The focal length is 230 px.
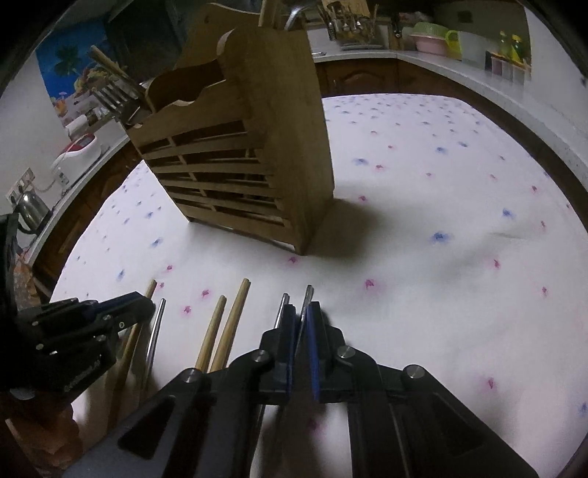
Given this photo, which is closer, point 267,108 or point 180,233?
point 267,108

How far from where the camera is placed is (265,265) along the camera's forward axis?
157 millimetres

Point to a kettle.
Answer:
(31, 207)

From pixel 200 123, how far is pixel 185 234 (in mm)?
134

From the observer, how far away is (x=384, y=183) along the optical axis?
7.02 inches

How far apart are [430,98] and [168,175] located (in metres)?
0.455

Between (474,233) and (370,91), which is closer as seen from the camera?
(474,233)

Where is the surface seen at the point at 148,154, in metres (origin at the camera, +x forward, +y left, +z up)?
(0.144, 0.124, 0.080)

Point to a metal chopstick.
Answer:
(305,298)

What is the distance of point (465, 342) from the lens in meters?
0.090

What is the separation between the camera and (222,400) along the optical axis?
0.166 feet

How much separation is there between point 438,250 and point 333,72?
3.651 ft

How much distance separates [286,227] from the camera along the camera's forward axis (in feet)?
0.456

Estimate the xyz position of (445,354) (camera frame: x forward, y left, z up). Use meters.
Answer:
(0.091, -0.077, -0.053)

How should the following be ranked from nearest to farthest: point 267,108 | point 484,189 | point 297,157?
point 267,108 → point 297,157 → point 484,189

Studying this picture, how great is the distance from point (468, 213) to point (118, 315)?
0.275 metres

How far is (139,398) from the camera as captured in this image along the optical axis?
0.108 m

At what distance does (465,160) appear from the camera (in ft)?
0.574

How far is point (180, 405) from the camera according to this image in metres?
0.048
